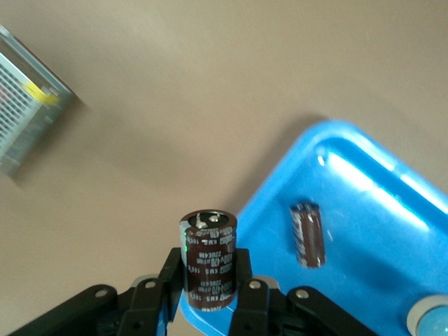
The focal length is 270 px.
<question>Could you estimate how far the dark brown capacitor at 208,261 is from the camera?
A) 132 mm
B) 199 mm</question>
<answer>A</answer>
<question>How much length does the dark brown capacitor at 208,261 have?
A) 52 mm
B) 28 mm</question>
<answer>A</answer>
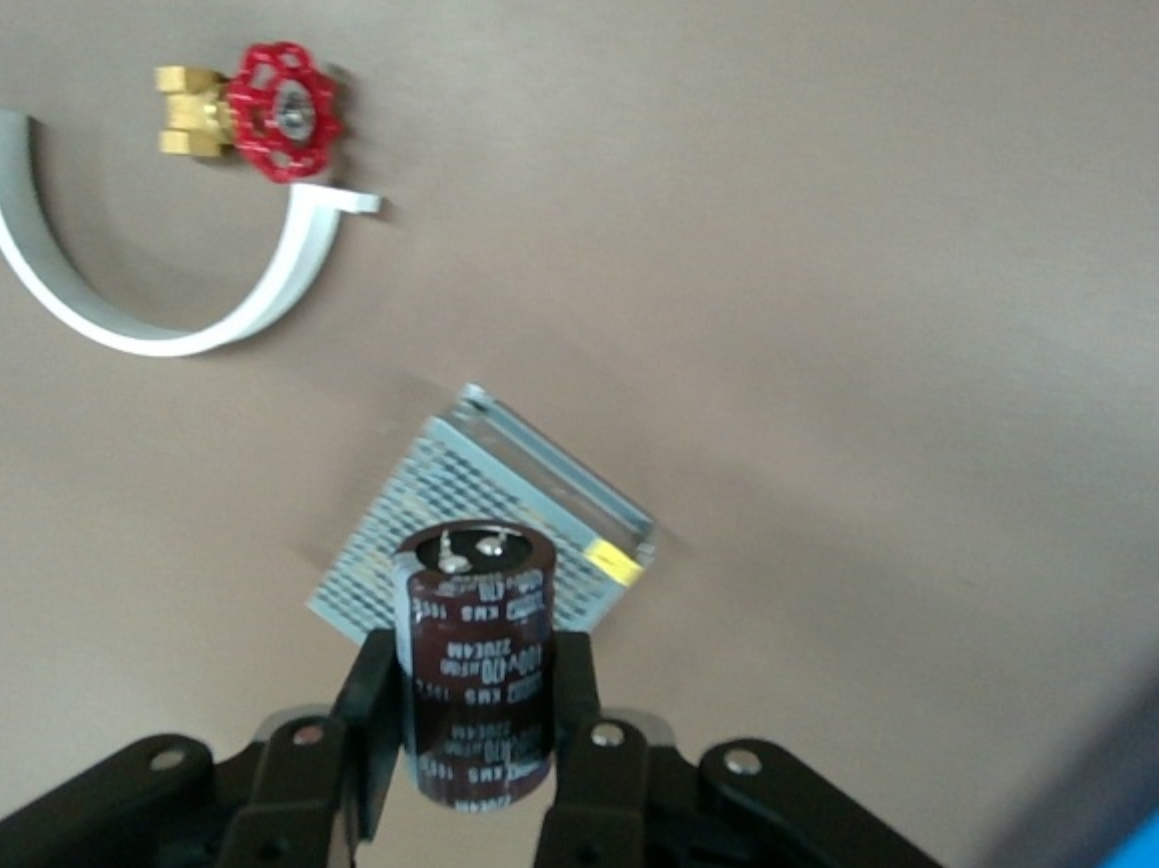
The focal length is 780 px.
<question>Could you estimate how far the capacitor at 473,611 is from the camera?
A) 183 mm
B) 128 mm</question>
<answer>B</answer>
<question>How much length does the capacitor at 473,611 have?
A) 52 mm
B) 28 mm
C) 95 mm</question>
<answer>A</answer>
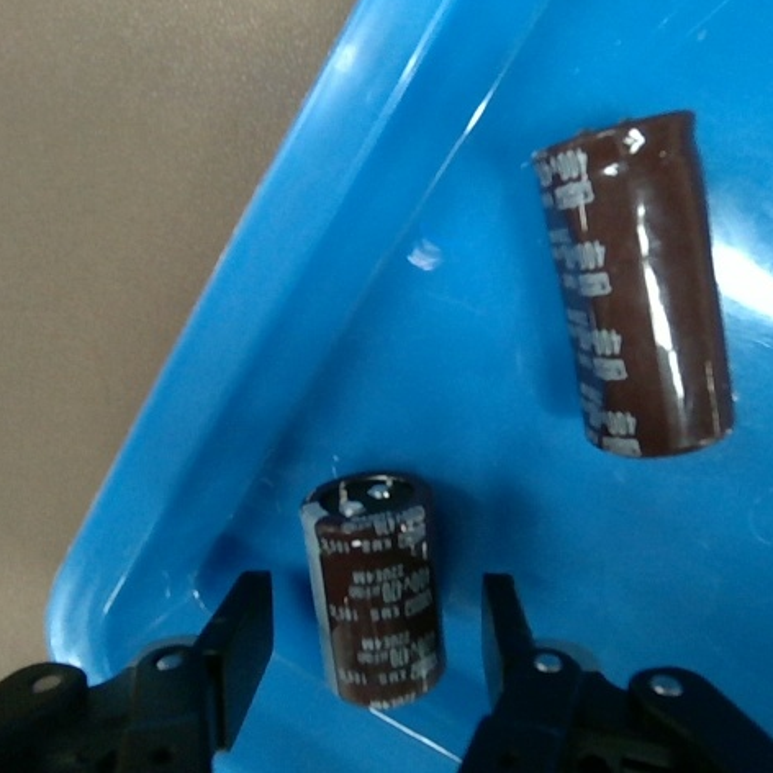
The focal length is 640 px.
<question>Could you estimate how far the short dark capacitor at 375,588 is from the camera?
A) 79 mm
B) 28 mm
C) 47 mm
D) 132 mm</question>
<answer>D</answer>
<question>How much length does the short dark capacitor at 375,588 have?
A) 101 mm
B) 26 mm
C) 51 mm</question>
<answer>C</answer>
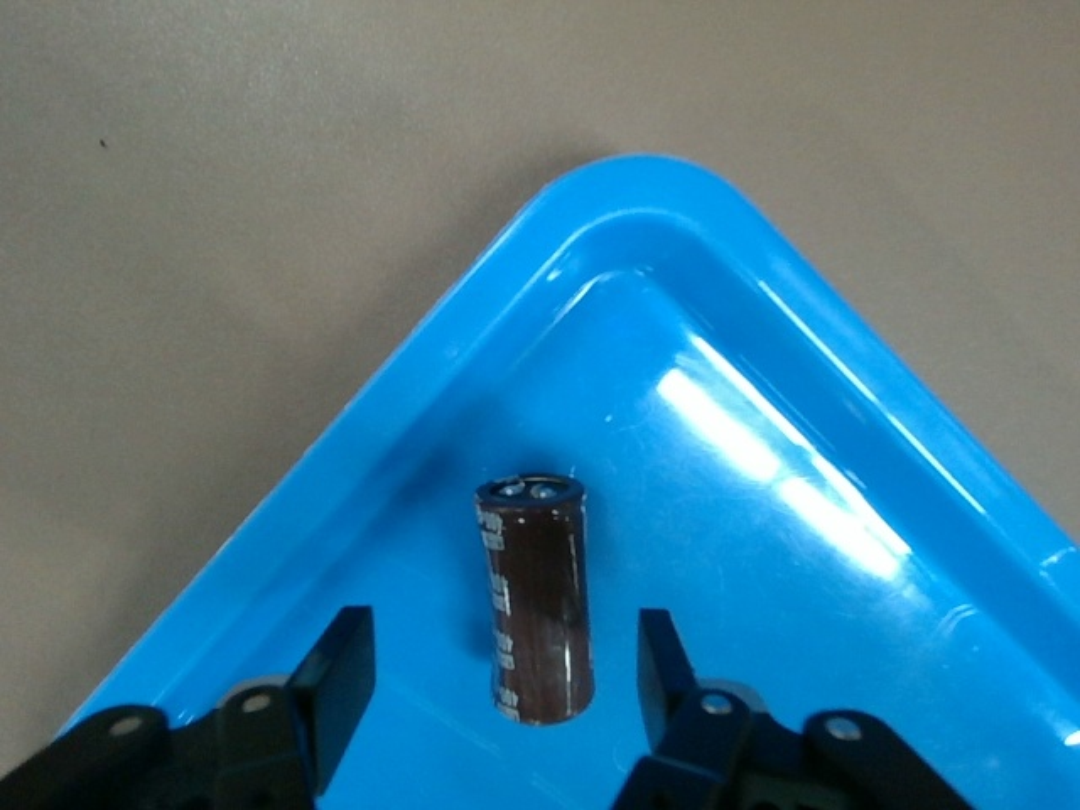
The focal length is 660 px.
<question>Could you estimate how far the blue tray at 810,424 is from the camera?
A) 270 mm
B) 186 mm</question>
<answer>B</answer>
